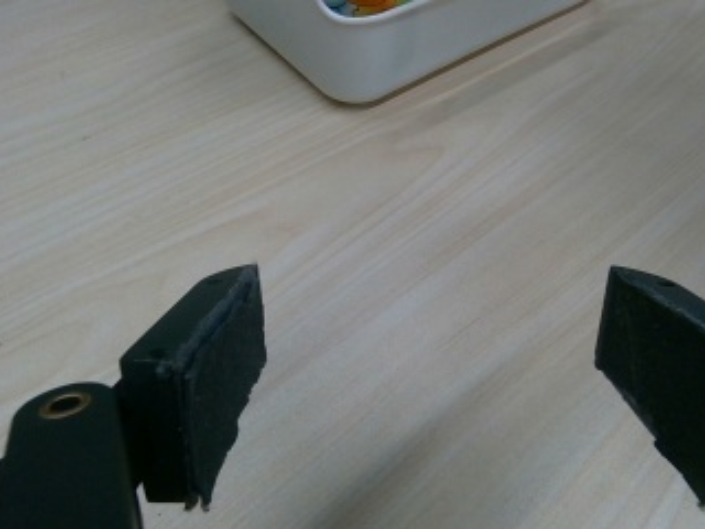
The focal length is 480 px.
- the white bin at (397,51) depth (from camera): 215 mm
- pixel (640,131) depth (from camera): 230 mm
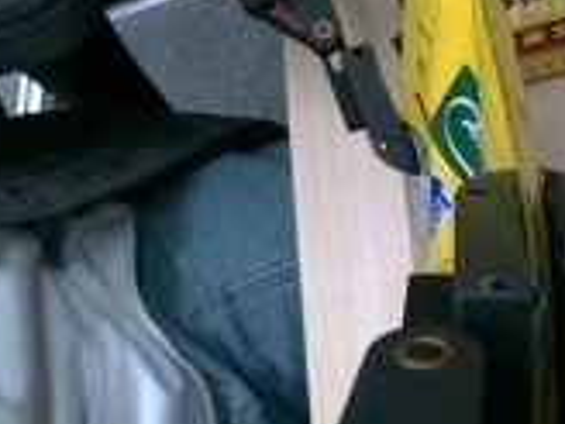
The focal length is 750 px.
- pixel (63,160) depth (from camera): 485 mm
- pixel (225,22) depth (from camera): 1343 mm
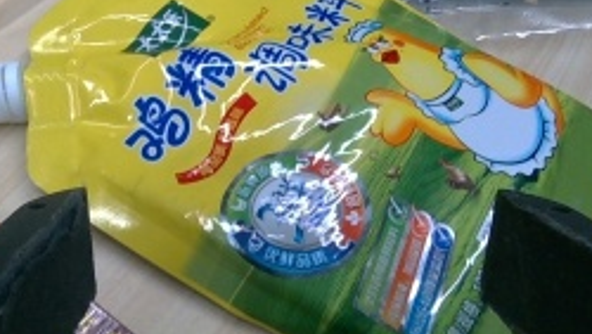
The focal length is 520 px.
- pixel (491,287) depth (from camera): 97 mm
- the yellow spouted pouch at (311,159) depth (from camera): 160 mm
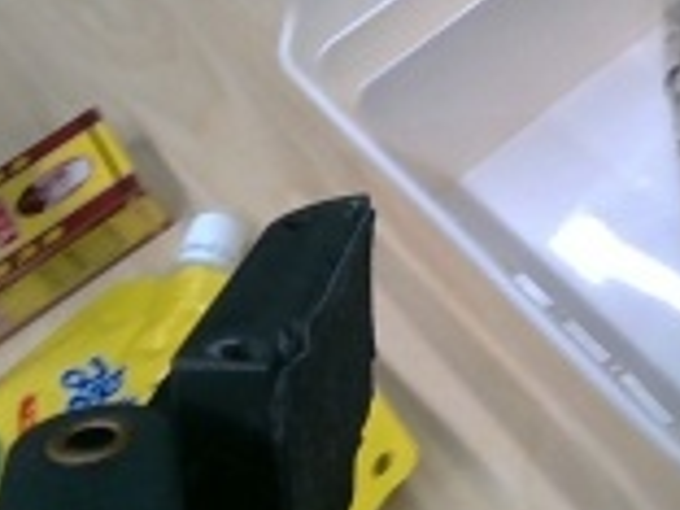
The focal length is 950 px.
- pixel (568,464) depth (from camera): 262 mm
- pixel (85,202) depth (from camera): 365 mm
